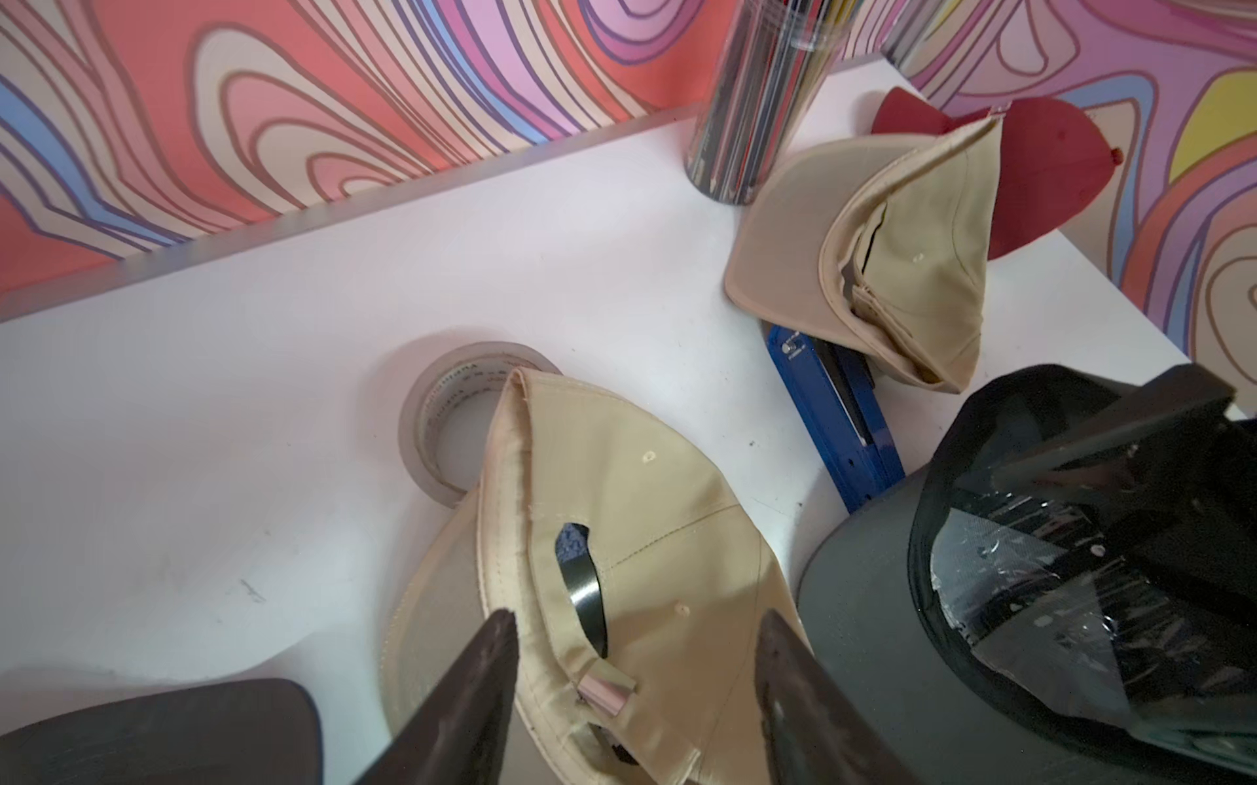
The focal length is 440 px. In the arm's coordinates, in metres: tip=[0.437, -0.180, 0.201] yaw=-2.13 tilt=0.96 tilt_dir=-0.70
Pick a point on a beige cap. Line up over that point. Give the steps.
Beige cap: pixel (857, 263)
Going straight down, the gripper lands at: (575, 630)
Gap right in the image ~ 0.205 m
Gap up in the image ~ 0.238 m
Image right, in the arm's axes = (cos(yaw), sin(yaw)) = (cos(-2.13), sin(-2.13)) = (-0.531, -0.848)
Image up, in the arm's axes = (-sin(yaw), cos(yaw)) = (0.848, -0.531)
Move = gap right * image right + gap up * image up = 0.205 * (-0.531, -0.848) + 0.238 * (0.848, -0.531) = (0.093, -0.300) m
Goal = tip + move = (0.437, -0.180) + (0.093, -0.300) = (0.530, -0.480) m
Distance to move = sqrt(0.093**2 + (-0.300)**2) = 0.314 m
Lined up already (within 0.02 m)? 0.314 >= 0.02, so no
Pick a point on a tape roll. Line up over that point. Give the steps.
Tape roll: pixel (469, 371)
Going straight down, the gripper lands at: (575, 630)
Gap right in the image ~ -0.072 m
Gap up in the image ~ 0.133 m
Image right, in the arm's axes = (cos(yaw), sin(yaw)) = (cos(-2.13), sin(-2.13)) = (-0.531, -0.848)
Image up, in the arm's axes = (-sin(yaw), cos(yaw)) = (0.848, -0.531)
Move = gap right * image right + gap up * image up = -0.072 * (-0.531, -0.848) + 0.133 * (0.848, -0.531) = (0.151, -0.010) m
Goal = tip + move = (0.437, -0.180) + (0.151, -0.010) = (0.588, -0.190) m
Distance to move = sqrt(0.151**2 + (-0.010)**2) = 0.151 m
Lined up already (within 0.02 m)? 0.151 >= 0.02, so no
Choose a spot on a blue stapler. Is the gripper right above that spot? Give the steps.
Blue stapler: pixel (822, 371)
Going straight down, the gripper lands at: (575, 630)
Gap right in the image ~ 0.178 m
Gap up in the image ~ 0.162 m
Image right, in the arm's axes = (cos(yaw), sin(yaw)) = (cos(-2.13), sin(-2.13)) = (-0.531, -0.848)
Image up, in the arm's axes = (-sin(yaw), cos(yaw)) = (0.848, -0.531)
Move = gap right * image right + gap up * image up = 0.178 * (-0.531, -0.848) + 0.162 * (0.848, -0.531) = (0.043, -0.237) m
Goal = tip + move = (0.437, -0.180) + (0.043, -0.237) = (0.480, -0.417) m
Distance to move = sqrt(0.043**2 + (-0.237)**2) = 0.241 m
Lined up (within 0.02 m)? 0.241 >= 0.02, so no
